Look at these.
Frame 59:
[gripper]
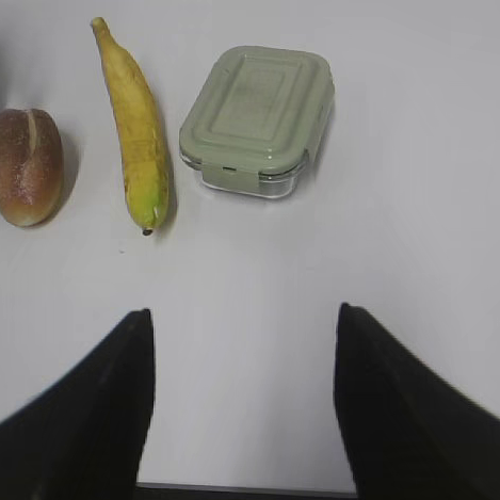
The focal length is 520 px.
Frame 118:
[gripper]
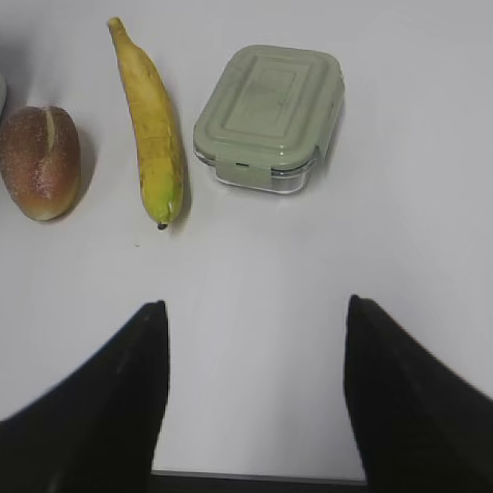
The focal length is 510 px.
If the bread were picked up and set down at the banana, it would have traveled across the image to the right.
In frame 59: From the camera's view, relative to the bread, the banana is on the right.
